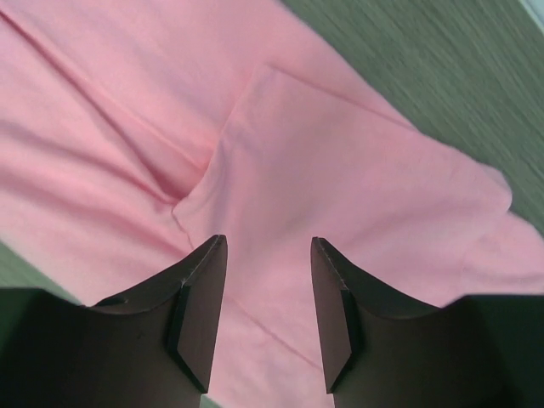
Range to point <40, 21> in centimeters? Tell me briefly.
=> 19.3 cm.
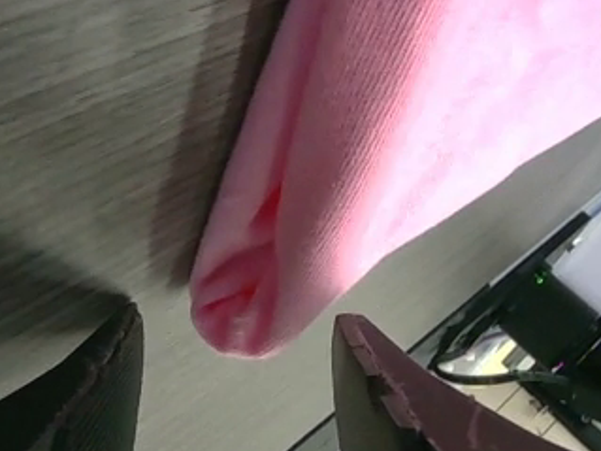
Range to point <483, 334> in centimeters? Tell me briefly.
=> 59.8 cm.
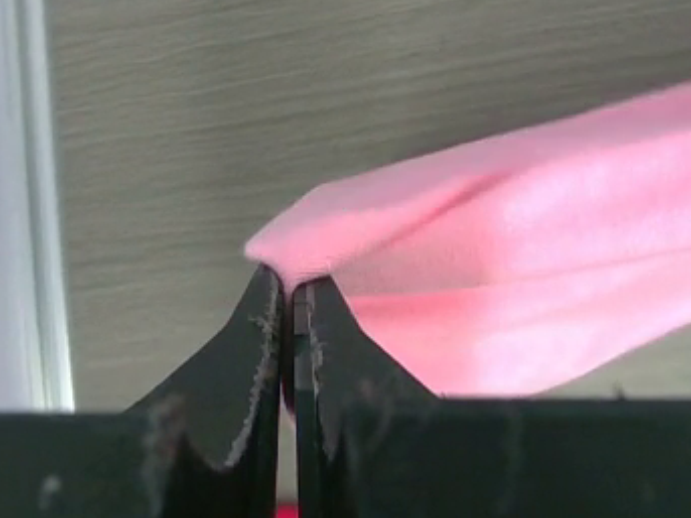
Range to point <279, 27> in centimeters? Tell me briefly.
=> 49.7 cm.
